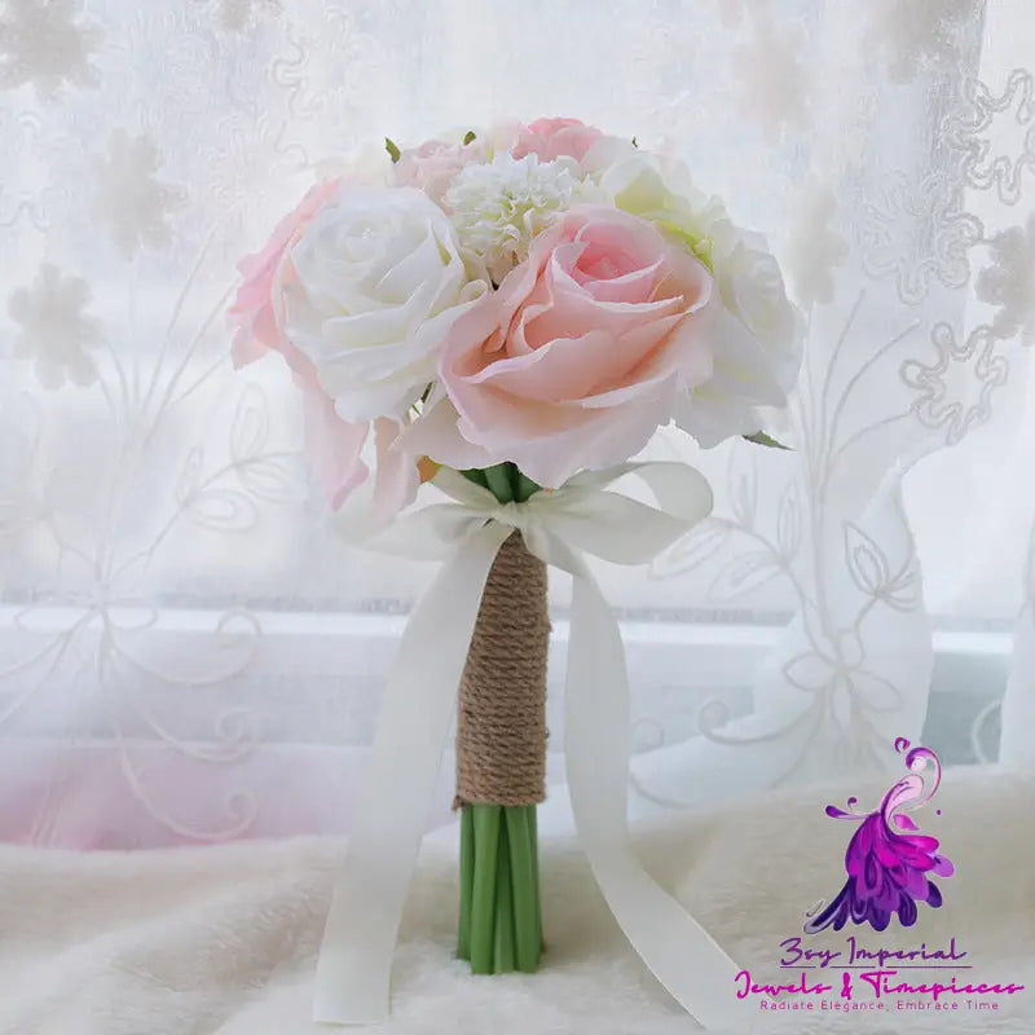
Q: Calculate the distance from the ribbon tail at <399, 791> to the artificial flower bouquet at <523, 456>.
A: 14.8cm
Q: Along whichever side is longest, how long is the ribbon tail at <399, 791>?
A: 16.7cm
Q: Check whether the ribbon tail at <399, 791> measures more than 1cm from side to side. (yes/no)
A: yes
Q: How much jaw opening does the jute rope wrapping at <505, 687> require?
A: 2.7cm
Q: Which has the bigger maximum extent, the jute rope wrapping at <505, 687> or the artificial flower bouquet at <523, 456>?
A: the artificial flower bouquet
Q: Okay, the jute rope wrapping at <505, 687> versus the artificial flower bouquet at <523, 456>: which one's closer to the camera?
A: the artificial flower bouquet
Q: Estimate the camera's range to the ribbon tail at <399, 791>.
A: 64.0cm
